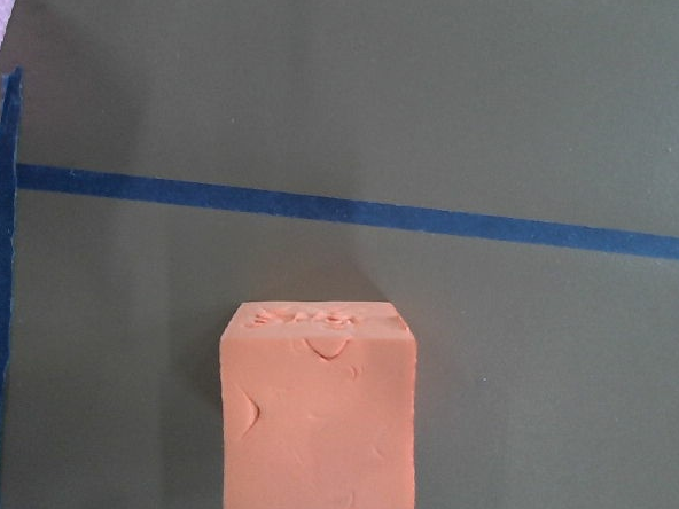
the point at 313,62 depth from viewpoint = 21.2 centimetres
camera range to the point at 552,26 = 21.6 centimetres
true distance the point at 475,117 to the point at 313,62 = 6.9 centimetres
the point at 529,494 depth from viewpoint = 23.7 centimetres
